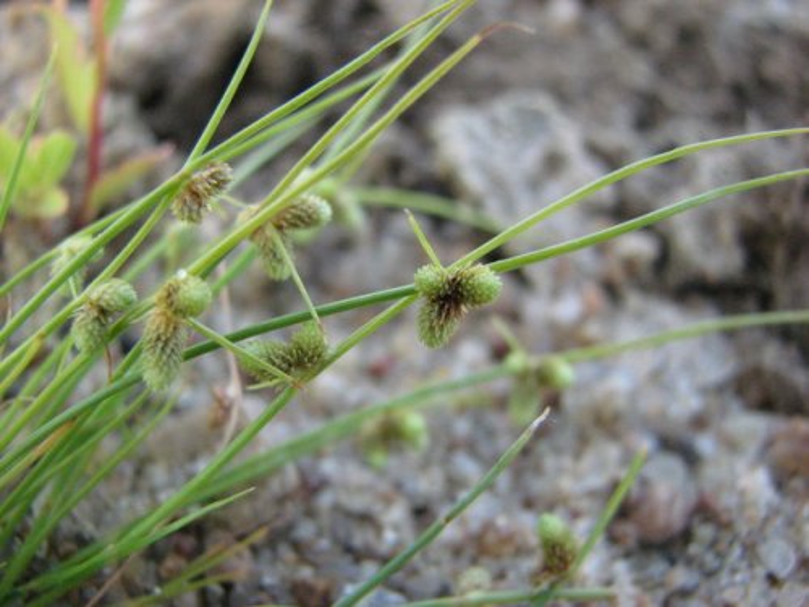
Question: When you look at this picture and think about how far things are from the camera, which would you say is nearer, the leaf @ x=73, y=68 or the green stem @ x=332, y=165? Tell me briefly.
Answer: The green stem, by the look of it.

